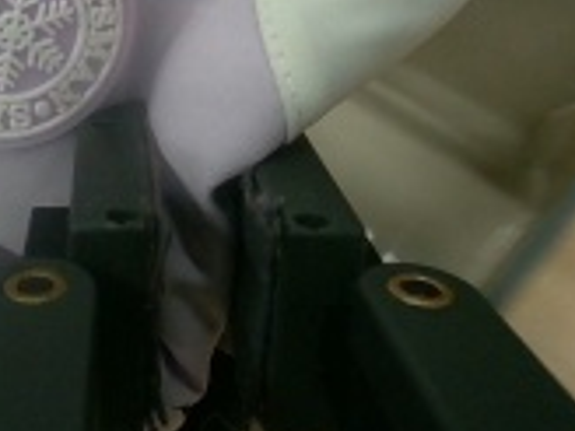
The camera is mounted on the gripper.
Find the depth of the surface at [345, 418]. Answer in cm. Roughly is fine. The distance between the lens and the surface at [345, 418] is 8 cm.
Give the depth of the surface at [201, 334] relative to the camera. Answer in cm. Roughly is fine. In camera coordinates, the surface at [201, 334] has a depth of 10 cm.
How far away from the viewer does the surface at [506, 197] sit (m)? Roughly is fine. The range from the camera to the surface at [506, 197] is 0.28 m.
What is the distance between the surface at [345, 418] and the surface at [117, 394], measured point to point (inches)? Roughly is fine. The distance separating the surface at [345, 418] and the surface at [117, 394] is roughly 1 in.
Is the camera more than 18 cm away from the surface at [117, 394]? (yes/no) no
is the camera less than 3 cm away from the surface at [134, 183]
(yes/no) no
